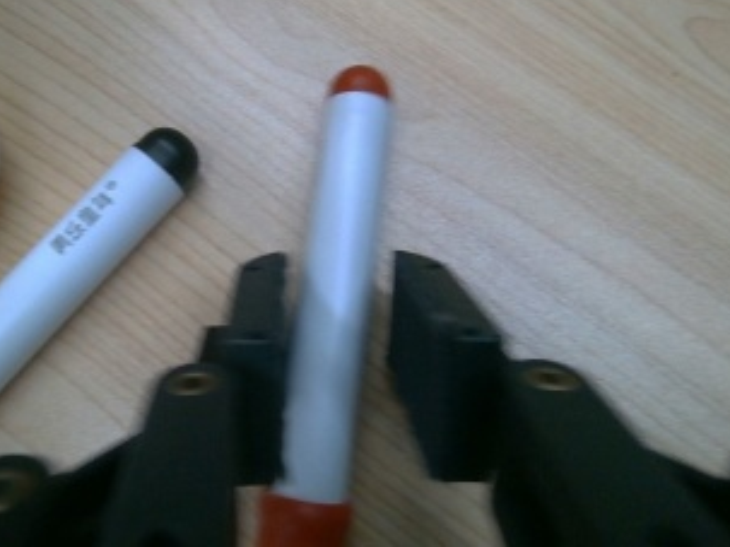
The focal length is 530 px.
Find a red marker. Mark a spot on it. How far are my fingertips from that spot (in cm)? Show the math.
Where the fingertips would meet: at (334, 298), depth ≈ 11.2 cm
Red marker: at (307, 504), depth ≈ 8.2 cm
Forward = object depth − fingertip depth = 8.2 − 11.2 = -3.0 cm
Right of the fingertips ≈ -0.7 cm
Down from the fingertips ≈ 3.0 cm
Straight-line distance = √(forward² + right² + down²) = √((-3.0)² + (-0.7)² + 3.0²) = 4.3 cm
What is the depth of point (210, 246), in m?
0.118
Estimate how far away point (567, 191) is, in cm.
11.9
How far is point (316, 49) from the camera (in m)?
0.131
